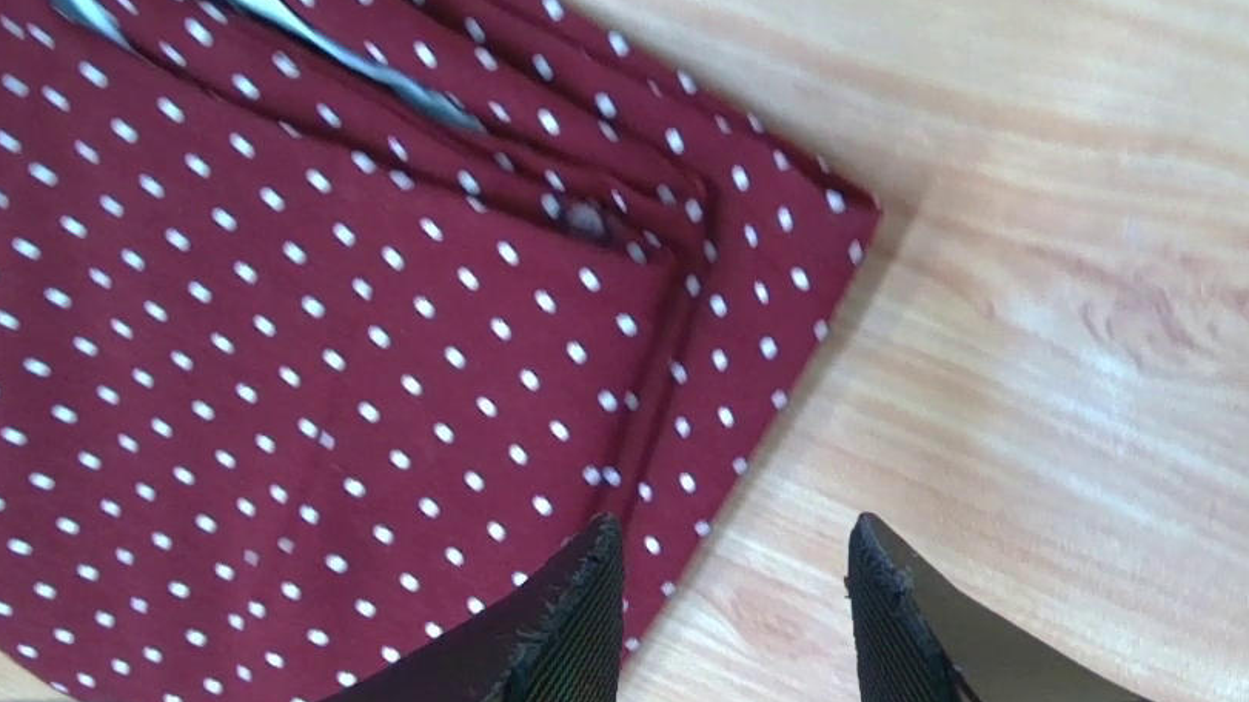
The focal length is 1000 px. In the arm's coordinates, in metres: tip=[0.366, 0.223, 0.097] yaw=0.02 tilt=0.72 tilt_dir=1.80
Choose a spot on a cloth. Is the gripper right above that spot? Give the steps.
Cloth: at (241, 351)
Where the gripper would land: (810, 420)
Gap right in the picture ~ -0.140 m
Gap up in the picture ~ 0.015 m
Picture right, in the arm's axes = (cos(yaw), sin(yaw)) = (cos(0.02), sin(0.02)) = (1.000, 0.020)
Picture up, in the arm's axes = (-sin(yaw), cos(yaw)) = (-0.020, 1.000)
Move = gap right * picture right + gap up * picture up = -0.140 * (1.000, 0.020) + 0.015 * (-0.020, 1.000) = (-0.140, 0.012) m
Target = tip + move = (0.366, 0.223) + (-0.140, 0.012) = (0.226, 0.235) m
Distance to move = sqrt((-0.140)**2 + 0.012**2) = 0.141 m
Lined up (within 0.02 m)? 0.141 >= 0.02, so no
